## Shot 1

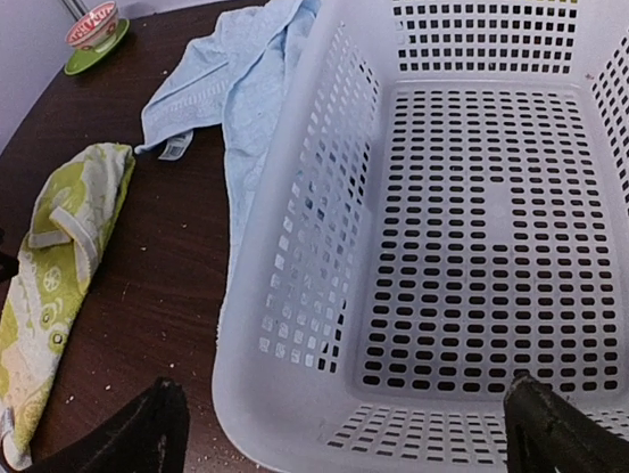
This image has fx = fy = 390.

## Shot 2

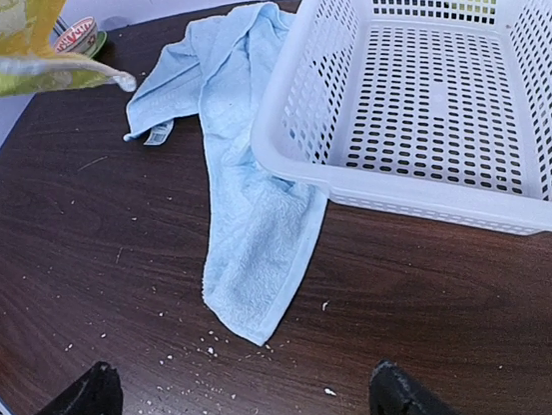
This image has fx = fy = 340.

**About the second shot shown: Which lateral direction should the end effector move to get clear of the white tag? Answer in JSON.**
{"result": "right"}

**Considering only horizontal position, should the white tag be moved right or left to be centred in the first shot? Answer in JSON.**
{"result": "right"}

